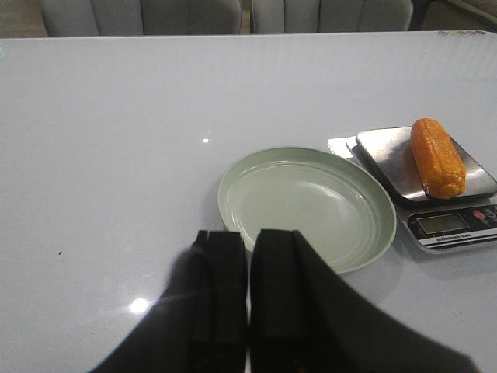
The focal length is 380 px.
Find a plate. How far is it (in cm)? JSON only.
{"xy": [309, 190], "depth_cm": 46.8}
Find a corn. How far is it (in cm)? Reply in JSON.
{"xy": [439, 162], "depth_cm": 41.7}
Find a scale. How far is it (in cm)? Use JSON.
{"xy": [460, 223], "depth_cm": 42.3}
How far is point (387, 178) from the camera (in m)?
0.451
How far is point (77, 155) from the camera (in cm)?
49.5
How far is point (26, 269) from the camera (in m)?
0.361
